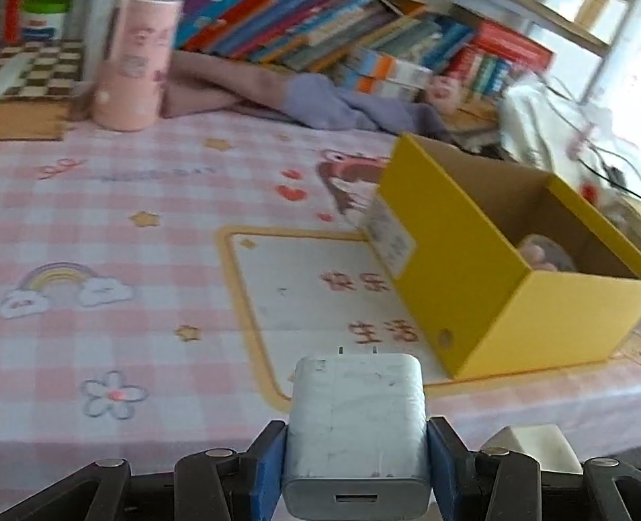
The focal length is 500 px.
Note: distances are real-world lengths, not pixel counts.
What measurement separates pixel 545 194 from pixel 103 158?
1.658 ft

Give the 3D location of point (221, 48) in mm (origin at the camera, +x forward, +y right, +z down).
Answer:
(759, -164, -346)

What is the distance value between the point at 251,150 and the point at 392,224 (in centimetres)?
22.3

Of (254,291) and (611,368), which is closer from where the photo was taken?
(254,291)

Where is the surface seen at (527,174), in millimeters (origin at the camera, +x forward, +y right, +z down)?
(544, 237, -104)

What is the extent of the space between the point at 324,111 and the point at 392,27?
23.4cm

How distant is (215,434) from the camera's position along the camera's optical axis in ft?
0.91

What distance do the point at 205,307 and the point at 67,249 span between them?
124mm

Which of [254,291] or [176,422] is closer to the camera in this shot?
[176,422]

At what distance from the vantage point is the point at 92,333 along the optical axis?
30.6 centimetres

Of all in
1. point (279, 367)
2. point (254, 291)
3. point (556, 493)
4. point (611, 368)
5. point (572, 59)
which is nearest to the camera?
point (556, 493)

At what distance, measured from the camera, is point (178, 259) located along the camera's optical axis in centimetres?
39.4

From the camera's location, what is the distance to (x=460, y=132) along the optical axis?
32.75 inches

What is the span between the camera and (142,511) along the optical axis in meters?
0.09

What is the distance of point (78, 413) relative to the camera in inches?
10.10

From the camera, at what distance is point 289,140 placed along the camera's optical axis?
2.175 feet

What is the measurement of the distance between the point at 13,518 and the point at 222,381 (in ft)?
0.81

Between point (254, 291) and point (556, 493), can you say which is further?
point (254, 291)

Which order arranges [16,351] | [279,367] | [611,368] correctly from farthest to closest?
[611,368]
[279,367]
[16,351]

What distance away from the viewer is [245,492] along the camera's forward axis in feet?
0.30

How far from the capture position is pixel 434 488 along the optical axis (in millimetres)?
110

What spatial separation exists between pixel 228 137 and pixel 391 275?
0.29 metres

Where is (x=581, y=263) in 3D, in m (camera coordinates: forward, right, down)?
(0.516, 0.294, -0.001)
